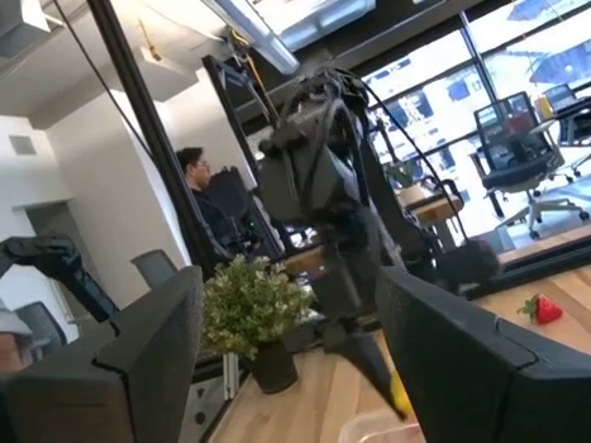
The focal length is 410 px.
1. Asked which side of the red toy strawberry at pixel (539, 308) the leafy green plant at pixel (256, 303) is on, which answer would be a lie, left or right?
right
2. Of the red toy strawberry at pixel (539, 308) and the leafy green plant, how many sit further left in the photo than the leafy green plant: none or one?
none
